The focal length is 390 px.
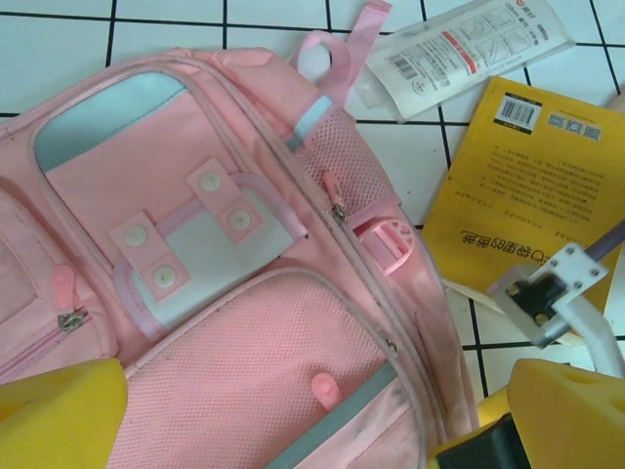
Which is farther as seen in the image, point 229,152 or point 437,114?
point 437,114

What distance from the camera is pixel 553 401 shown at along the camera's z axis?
0.080m

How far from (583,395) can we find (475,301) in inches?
10.12

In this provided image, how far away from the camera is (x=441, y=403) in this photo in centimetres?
23.6

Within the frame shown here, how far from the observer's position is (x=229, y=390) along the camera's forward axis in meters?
0.212

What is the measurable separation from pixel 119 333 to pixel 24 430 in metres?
0.180

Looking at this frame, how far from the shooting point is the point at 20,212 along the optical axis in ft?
0.784

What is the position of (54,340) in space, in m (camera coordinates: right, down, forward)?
(-0.145, 0.059, 0.216)

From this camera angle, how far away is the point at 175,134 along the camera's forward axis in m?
0.261

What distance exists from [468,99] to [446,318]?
0.763ft

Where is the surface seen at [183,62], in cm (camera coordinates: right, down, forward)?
(-9.4, -12.9, 28.3)

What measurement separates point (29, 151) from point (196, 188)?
113 millimetres

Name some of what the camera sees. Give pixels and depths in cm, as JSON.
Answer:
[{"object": "long white packet", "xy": [469, 44], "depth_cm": 38.4}, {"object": "yellow book", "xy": [527, 195], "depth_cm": 32.3}]

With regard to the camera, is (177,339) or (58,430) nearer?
(58,430)

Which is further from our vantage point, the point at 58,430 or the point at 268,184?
the point at 268,184

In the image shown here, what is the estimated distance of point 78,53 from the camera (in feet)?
1.090

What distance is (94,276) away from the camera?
23.1cm

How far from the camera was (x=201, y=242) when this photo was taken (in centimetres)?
24.1
